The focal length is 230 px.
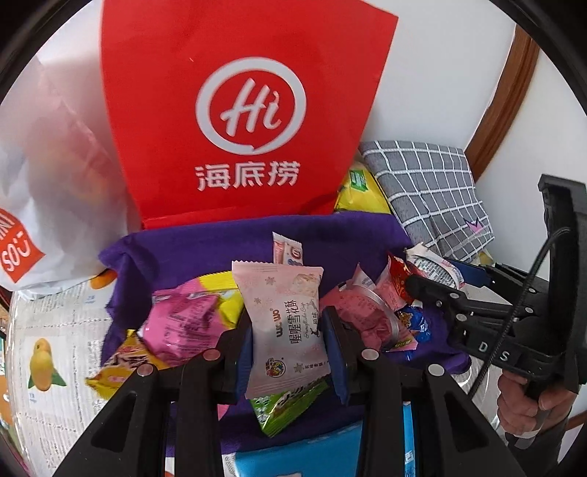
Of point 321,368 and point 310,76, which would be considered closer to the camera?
point 321,368

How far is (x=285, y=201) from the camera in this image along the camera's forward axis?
23.4 cm

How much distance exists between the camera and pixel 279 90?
135 mm

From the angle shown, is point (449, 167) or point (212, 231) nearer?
point (212, 231)

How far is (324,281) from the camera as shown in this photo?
0.241m

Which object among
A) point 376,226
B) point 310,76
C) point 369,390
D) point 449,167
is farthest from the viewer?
point 449,167

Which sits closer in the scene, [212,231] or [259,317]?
[259,317]

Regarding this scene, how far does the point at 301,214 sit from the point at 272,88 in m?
0.148

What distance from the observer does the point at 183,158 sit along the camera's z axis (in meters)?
0.159

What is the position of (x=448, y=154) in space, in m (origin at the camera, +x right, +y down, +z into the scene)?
(0.330, -0.210, 0.351)

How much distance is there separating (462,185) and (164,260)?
551mm

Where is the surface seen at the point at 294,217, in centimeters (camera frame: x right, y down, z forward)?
(0.5, -4.2, 24.8)

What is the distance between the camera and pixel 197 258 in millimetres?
224

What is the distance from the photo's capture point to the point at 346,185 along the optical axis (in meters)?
0.284

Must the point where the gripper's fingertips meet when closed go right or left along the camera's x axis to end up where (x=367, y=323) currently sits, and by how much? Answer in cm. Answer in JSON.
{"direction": "right", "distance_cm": 6.3}

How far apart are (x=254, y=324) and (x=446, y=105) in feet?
1.655

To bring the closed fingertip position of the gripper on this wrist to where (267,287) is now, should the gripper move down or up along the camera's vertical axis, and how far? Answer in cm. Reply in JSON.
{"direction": "up", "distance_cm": 1.8}

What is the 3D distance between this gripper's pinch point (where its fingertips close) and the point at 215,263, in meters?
0.128

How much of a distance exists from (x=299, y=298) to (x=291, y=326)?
0.052 ft

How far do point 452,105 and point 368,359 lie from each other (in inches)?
20.05

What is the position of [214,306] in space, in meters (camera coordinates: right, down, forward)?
(-0.052, 0.035, 0.148)

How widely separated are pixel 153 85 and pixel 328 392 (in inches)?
10.95

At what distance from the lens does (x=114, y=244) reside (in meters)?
0.178

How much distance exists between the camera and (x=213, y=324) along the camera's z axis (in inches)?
5.80

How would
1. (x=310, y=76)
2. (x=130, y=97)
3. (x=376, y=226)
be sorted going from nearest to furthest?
(x=130, y=97)
(x=310, y=76)
(x=376, y=226)

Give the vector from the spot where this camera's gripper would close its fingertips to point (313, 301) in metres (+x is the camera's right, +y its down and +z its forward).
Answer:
(0.013, -0.011, -0.016)

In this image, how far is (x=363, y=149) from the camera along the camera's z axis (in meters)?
0.299
